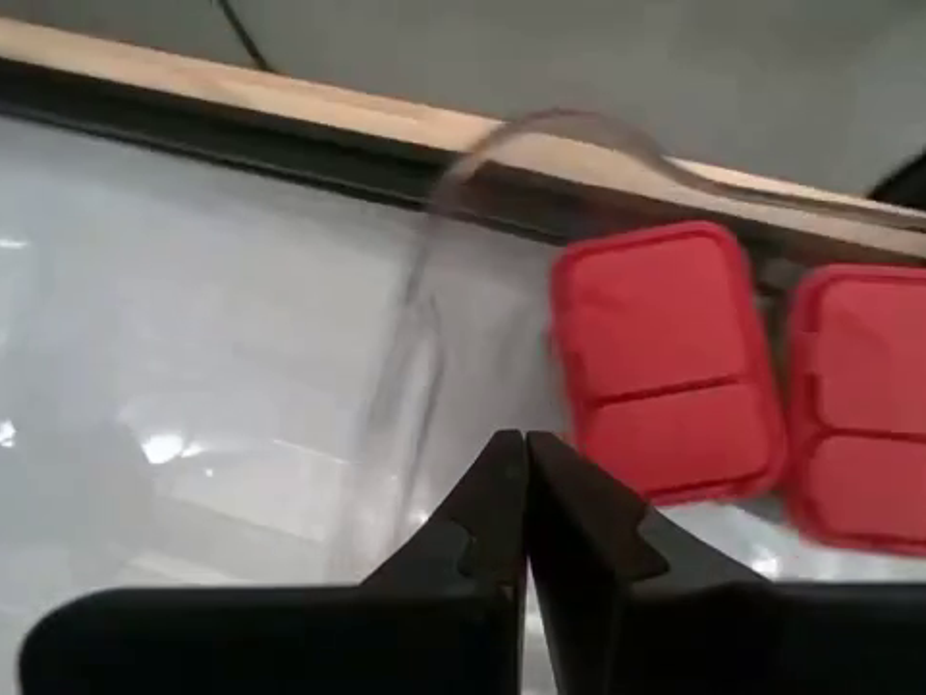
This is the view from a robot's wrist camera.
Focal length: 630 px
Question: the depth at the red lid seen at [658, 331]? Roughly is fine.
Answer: 15 cm.

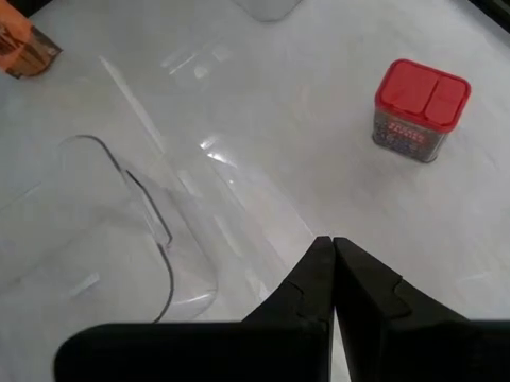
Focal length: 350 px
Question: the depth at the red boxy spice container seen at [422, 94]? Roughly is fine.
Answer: 27 cm.

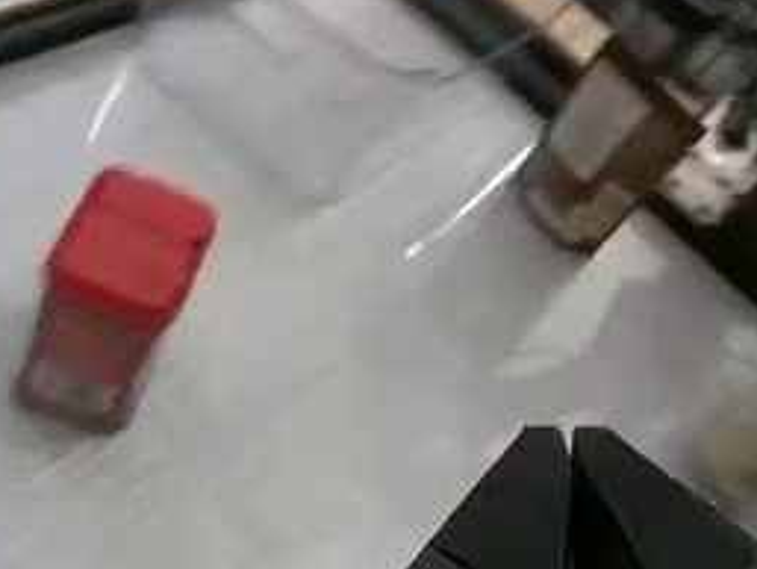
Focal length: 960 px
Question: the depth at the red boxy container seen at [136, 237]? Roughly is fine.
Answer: 34 cm.

